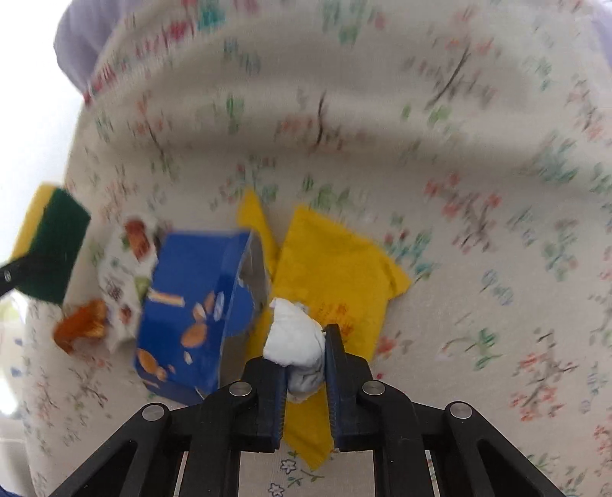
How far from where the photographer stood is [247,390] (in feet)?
0.228

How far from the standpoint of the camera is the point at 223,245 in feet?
0.398

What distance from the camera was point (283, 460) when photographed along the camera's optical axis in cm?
10.4

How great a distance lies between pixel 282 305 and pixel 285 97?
134mm

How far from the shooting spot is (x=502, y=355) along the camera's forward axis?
3.82 inches

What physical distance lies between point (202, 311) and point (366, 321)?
0.081 metres

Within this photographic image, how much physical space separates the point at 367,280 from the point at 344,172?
0.071 metres

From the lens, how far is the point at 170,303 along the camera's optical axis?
117 mm

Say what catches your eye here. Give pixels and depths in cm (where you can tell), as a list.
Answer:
- orange wrapper (80, 325)
- white nut wrapper (126, 260)
- sponge (50, 245)
- yellow wrapper (337, 264): 12.1 cm
- crumpled white tissue (295, 337): 9.5 cm
- blue snack box (195, 302): 11.5 cm

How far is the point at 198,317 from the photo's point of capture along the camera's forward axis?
4.37 inches

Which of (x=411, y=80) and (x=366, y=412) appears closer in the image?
(x=366, y=412)

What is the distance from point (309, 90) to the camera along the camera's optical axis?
0.428 ft

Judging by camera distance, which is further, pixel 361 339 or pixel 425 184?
pixel 425 184

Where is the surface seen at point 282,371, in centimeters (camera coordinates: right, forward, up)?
(-0.9, 8.4, -4.3)

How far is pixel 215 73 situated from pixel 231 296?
148mm

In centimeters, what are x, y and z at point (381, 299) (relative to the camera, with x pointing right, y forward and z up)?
(3.6, 11.3, -2.0)

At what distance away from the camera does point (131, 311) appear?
0.401ft

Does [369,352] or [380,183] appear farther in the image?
[380,183]
